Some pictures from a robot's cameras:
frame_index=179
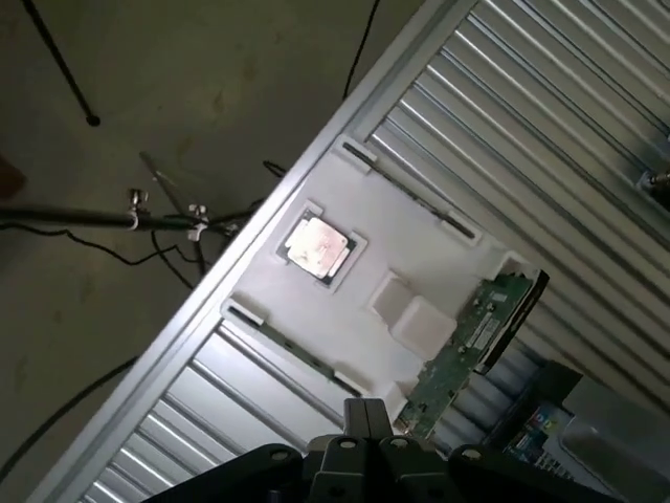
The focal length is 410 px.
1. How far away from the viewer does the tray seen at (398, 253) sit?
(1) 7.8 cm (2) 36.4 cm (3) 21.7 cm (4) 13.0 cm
2
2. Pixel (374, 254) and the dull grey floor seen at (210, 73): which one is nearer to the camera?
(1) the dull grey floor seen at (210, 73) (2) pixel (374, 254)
2
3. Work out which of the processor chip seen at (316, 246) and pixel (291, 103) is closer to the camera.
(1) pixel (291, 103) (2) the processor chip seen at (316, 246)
2
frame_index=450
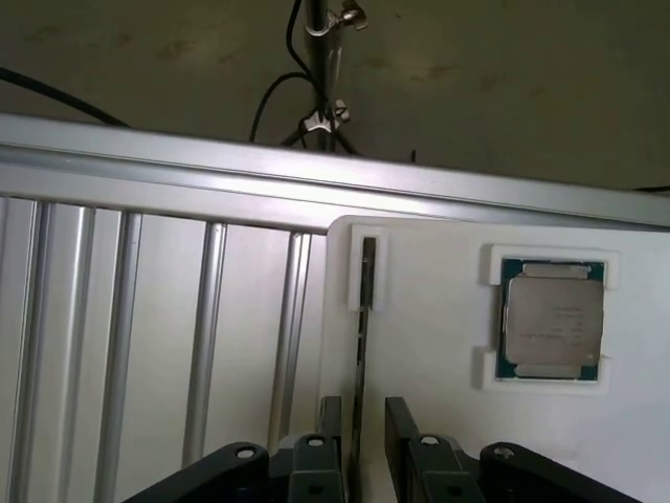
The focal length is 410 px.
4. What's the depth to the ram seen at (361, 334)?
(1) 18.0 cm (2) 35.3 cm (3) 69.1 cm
1
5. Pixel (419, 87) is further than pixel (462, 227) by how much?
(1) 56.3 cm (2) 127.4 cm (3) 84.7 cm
3
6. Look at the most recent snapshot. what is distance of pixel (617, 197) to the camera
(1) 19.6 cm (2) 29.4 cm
1
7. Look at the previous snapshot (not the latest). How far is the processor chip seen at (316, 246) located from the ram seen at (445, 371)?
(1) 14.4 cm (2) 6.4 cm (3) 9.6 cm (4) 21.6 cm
1
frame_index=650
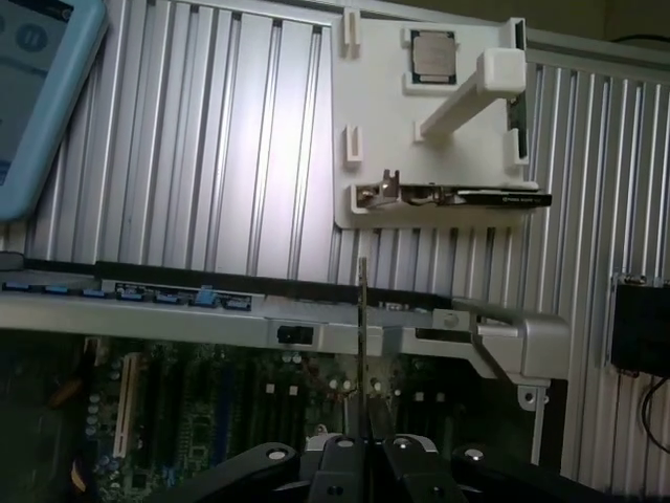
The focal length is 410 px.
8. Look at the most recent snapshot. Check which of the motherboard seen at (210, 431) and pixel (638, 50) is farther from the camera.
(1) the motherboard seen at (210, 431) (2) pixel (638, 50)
2
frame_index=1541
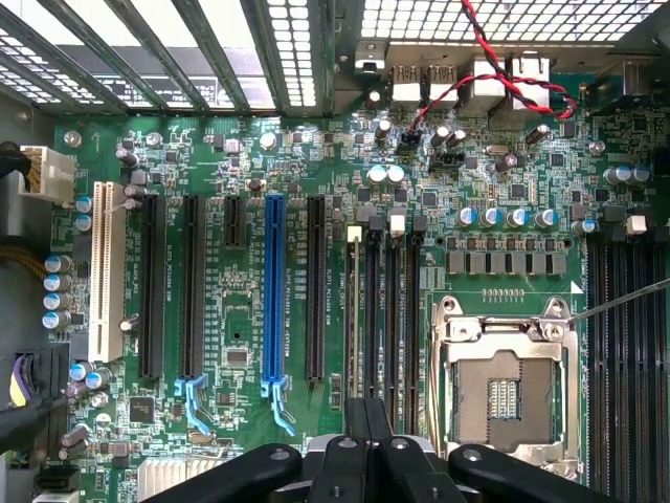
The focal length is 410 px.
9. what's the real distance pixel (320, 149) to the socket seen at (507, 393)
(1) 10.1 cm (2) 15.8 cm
2
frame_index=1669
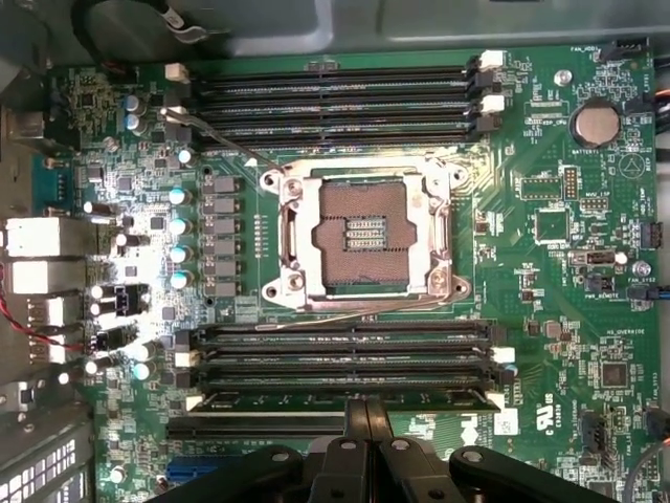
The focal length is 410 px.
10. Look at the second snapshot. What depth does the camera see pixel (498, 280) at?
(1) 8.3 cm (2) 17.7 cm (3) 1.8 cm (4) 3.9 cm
2
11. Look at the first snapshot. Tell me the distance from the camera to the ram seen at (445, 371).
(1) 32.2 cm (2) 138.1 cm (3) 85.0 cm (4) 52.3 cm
1
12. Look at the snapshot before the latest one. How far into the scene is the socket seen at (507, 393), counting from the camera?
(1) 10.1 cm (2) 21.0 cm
2
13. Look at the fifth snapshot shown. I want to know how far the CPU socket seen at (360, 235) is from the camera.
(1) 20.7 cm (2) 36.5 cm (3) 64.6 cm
1
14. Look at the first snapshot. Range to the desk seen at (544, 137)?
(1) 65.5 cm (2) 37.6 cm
2
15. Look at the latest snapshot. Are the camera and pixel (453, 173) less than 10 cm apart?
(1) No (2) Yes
1
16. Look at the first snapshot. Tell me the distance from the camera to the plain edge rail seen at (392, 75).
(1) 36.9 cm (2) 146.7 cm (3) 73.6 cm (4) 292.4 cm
1
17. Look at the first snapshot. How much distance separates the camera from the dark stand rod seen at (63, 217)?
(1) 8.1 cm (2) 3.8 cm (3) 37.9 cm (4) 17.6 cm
3
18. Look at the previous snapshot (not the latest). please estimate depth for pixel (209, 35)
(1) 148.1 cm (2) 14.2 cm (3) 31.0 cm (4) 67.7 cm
2
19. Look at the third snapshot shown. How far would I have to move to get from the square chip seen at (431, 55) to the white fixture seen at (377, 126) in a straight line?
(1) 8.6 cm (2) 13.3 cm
1
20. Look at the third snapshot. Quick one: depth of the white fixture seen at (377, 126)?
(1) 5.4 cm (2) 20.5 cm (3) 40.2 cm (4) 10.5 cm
3
